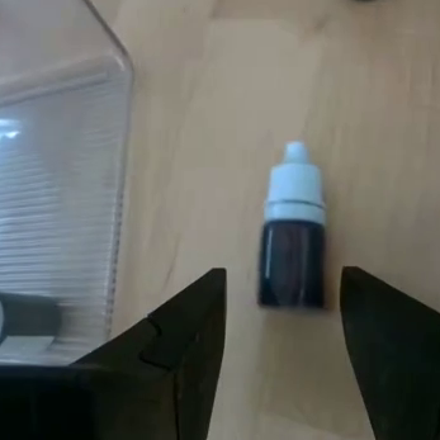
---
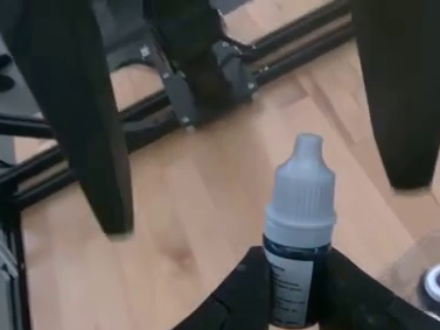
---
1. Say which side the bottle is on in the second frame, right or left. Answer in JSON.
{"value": "right"}
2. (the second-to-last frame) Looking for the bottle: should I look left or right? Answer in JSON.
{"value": "right"}
